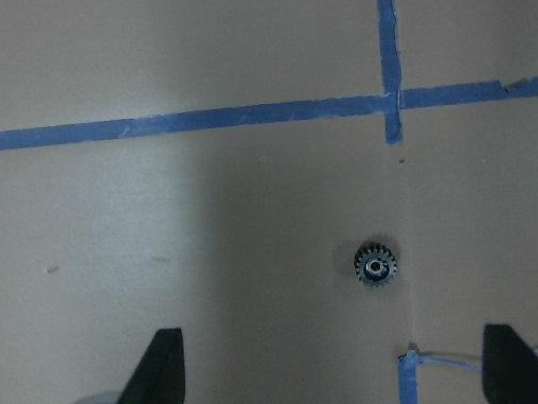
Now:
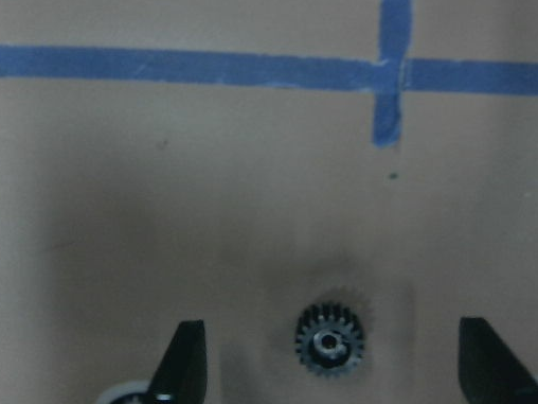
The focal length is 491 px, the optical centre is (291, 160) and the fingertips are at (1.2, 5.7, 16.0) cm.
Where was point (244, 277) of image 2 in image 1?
[319, 233]
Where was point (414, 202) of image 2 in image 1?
[416, 175]
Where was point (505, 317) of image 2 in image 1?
[479, 238]
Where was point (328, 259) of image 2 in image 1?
[368, 216]
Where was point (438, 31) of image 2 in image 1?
[417, 71]
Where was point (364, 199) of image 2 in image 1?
[386, 178]
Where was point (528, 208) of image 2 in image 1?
[485, 169]
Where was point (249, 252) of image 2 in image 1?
[320, 218]
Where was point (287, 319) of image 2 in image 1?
[347, 255]
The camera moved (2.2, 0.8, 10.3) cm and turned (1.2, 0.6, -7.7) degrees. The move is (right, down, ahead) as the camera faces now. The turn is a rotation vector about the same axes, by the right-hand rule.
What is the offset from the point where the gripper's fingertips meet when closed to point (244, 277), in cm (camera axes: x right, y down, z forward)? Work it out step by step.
Match in image 1: (319, 233)
Lens distortion: small
Corrected for the turn = (319, 233) rotated by (-1.2, -0.6, 7.7) degrees = (303, 246)
Shift in x = 303 - 244 = 59 px
Pixels from centre = 303 - 291 = 12 px
Depth = (focal length * move right - pixels from centre * move ahead) / shift = (491 * 2.2 - 12 * 10.3) / 59 = (1080.2 - 123.6) / 59 = 956.6 / 59 = 16.2 cm
Right of the camera = (x - centre x) * depth / focal length = (244 - 291) * 16.2 / 491 = -1.6 cm
Down from the camera = (y - centre y) * depth / focal length = (277 - 160) * 16.2 / 491 = 3.9 cm
Offset = (right, down, depth) - fingertips = (-1.6, 3.9, 16.2) - (1.2, 5.7, 16.0) = (-2.8, -1.8, 0.2) cm
Between the fingers? no
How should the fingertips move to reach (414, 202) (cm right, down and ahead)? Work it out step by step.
Match in image 1: (416, 175)
Lens distortion: small
Corrected for the turn = (416, 175) rotated by (-1.2, -0.6, 7.7) degrees = (407, 201)
Shift in x = 407 - 414 = -7 px, too small to triangulate
Depth by eye: about 15.7 cm
Right of the camera = (x - centre x) * depth / focal length = (414 - 291) * 15.7 / 491 = 3.9 cm
Down from the camera = (y - centre y) * depth / focal length = (202 - 160) * 15.7 / 491 = 1.3 cm
Offset = (right, down, depth) - fingertips = (3.9, 1.3, 15.7) - (1.2, 5.7, 16.0) = (2.7, -4.4, -0.3) cm
Between the fingers? no
